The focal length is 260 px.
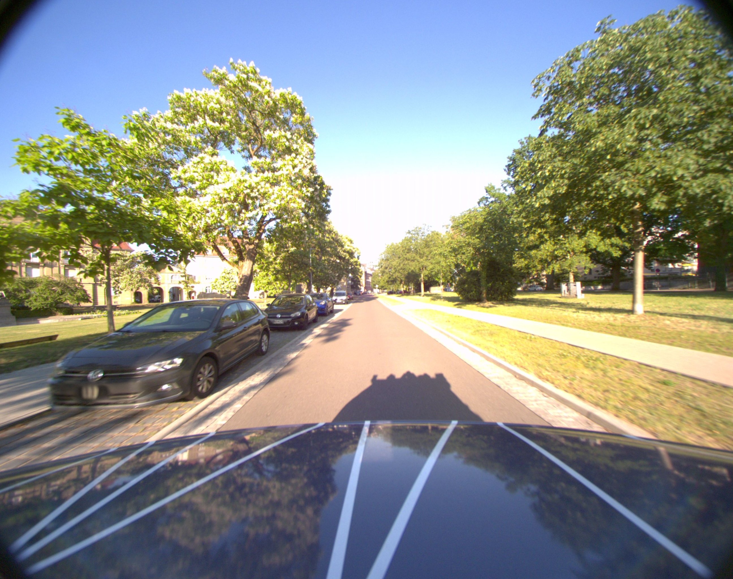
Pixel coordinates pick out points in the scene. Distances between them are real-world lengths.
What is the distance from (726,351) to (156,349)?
1006 cm

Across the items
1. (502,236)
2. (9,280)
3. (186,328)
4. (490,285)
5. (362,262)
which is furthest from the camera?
(362,262)

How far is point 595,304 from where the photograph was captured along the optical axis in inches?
601

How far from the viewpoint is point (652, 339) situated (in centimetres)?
624

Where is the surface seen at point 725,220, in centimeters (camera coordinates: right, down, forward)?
(872, -175, 627)

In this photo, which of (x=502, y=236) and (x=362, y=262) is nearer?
(x=502, y=236)

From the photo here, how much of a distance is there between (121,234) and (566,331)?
13.6 m

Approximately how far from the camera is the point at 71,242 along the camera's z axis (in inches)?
288

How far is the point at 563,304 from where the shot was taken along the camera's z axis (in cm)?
1651

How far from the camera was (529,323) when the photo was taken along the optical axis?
33.5 ft

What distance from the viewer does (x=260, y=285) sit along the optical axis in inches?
2686

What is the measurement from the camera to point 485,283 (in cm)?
1822

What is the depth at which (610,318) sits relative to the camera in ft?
29.0

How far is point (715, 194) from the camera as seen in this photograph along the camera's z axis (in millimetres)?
5691

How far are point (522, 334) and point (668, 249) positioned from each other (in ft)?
92.3

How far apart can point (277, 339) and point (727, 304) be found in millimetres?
20614

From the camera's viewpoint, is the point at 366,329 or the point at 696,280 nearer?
the point at 366,329

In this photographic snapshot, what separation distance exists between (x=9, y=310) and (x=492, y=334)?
56309 mm

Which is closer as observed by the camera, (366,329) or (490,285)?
(366,329)

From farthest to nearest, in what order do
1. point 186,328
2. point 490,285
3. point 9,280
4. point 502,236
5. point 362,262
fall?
point 362,262, point 490,285, point 502,236, point 9,280, point 186,328

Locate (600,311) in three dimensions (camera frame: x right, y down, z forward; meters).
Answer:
(10.71, 0.86, 11.86)

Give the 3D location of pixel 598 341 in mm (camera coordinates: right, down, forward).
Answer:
(5791, 1229, 6459)

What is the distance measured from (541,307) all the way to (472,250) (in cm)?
511
